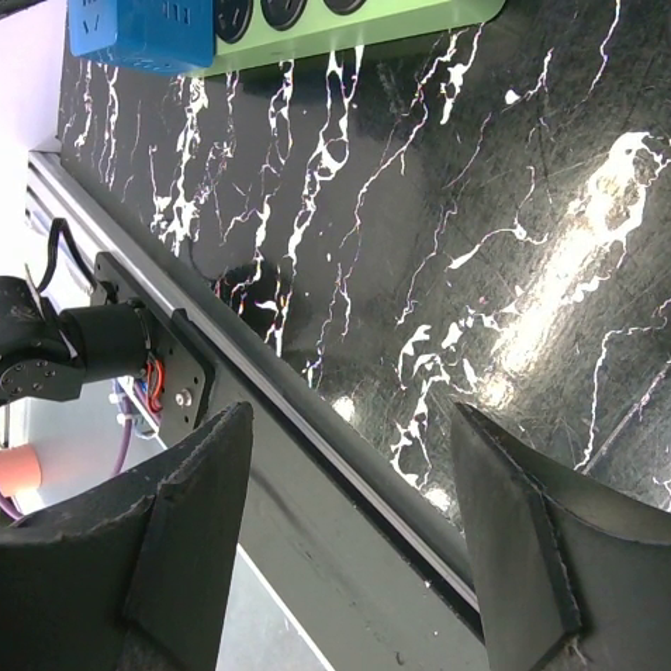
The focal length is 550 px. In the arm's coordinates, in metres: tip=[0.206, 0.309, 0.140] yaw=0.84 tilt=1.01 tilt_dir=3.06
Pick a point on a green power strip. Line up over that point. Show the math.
Green power strip: at (314, 27)
Spot straight below the gripper: (552, 359)
Error right in the image ≈ -0.110 m
Error up in the image ≈ 0.158 m
Image right, in the arm's axes = (cos(yaw), sin(yaw)) = (cos(0.84), sin(0.84)) = (0.667, 0.745)
Image up, in the arm's axes = (-sin(yaw), cos(yaw)) = (-0.745, 0.667)
Move = error right · image right + error up · image up = -0.110 · (0.667, 0.745) + 0.158 · (-0.745, 0.667) = (-0.191, 0.023) m
Goal = tip + move = (0.206, 0.309) + (-0.191, 0.023) = (0.015, 0.332) m
Distance to move = √((-0.191)² + 0.023²) = 0.192 m
Lined up already (within 0.02 m)? 0.192 ≥ 0.02, so no
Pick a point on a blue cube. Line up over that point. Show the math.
Blue cube: at (158, 35)
Spot straight below the gripper: (552, 359)
Error right in the image ≈ -0.191 m
Error up in the image ≈ 0.166 m
Image right, in the arm's axes = (cos(yaw), sin(yaw)) = (cos(0.84), sin(0.84)) = (0.667, 0.745)
Image up, in the arm's axes = (-sin(yaw), cos(yaw)) = (-0.745, 0.667)
Move = error right · image right + error up · image up = -0.191 · (0.667, 0.745) + 0.166 · (-0.745, 0.667) = (-0.251, -0.032) m
Goal = tip + move = (0.206, 0.309) + (-0.251, -0.032) = (-0.045, 0.277) m
Distance to move = √((-0.251)² + (-0.032)²) = 0.253 m
Lined up already (within 0.02 m)? 0.253 ≥ 0.02, so no
